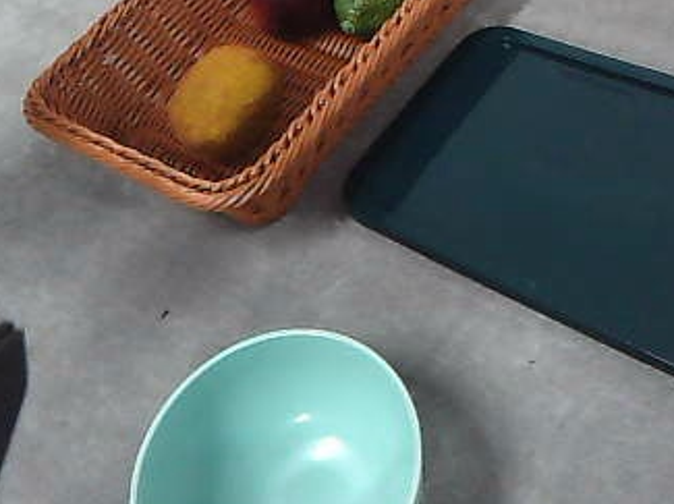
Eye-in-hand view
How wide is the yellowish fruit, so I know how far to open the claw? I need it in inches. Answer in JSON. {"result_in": 2.4}
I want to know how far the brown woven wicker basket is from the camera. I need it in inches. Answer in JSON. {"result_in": 23.8}
